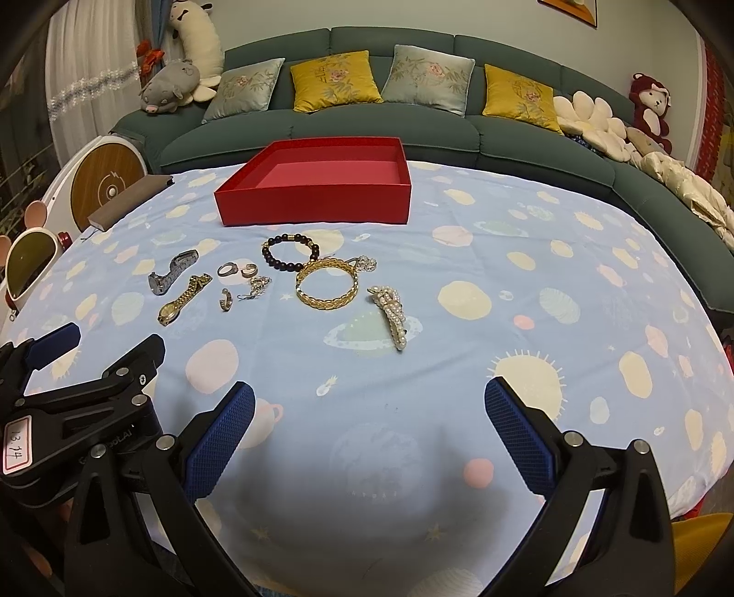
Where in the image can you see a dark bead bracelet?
(288, 252)

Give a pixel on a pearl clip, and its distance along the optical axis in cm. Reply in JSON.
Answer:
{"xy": [392, 312], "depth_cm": 21.4}

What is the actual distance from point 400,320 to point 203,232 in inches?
11.23

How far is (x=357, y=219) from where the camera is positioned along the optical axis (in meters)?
0.321

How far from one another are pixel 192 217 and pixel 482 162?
956mm

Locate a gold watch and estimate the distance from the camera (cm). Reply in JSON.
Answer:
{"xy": [183, 298], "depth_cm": 23.6}

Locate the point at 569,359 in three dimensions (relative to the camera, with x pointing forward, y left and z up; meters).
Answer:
(0.187, -0.167, -0.051)

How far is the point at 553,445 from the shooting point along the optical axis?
2.37 inches

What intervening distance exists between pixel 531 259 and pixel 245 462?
32.9 centimetres

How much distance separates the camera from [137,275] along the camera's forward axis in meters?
0.263

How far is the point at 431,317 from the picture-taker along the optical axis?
223mm

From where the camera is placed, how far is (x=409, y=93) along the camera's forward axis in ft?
3.531

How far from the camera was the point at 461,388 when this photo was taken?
177 mm

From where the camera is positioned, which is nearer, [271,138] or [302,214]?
[302,214]

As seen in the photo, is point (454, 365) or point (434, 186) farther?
point (434, 186)

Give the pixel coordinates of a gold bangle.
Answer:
(326, 289)

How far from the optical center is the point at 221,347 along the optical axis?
0.200m

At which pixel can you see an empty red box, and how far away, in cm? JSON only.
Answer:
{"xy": [316, 201], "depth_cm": 30.5}

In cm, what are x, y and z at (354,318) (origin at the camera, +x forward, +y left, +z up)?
(22.3, 1.0, -1.7)

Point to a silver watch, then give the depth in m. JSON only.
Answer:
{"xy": [171, 273], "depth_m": 0.254}

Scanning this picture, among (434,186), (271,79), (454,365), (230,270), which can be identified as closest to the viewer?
(454,365)

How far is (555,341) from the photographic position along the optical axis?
0.201 meters

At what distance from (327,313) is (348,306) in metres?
0.018
